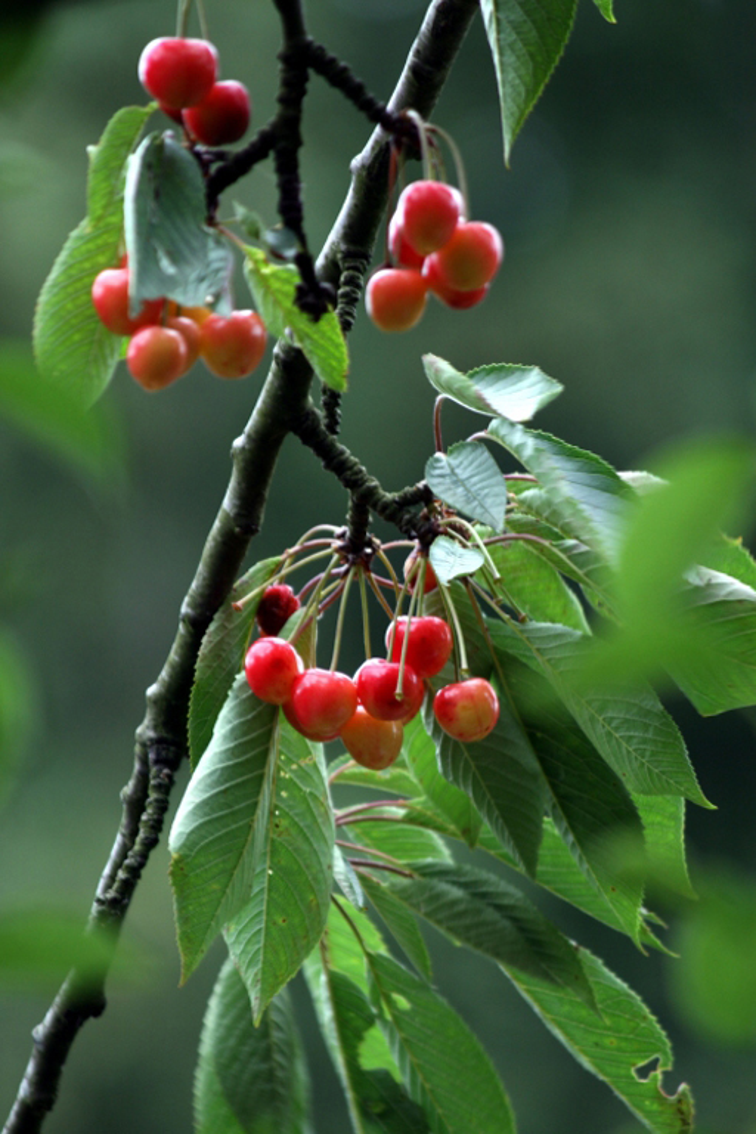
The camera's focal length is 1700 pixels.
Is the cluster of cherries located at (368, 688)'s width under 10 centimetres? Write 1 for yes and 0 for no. 1
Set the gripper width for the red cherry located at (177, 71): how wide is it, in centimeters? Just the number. 1.9
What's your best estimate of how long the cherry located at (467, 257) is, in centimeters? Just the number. 2.1
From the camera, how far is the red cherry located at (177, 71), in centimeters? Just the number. 41.3
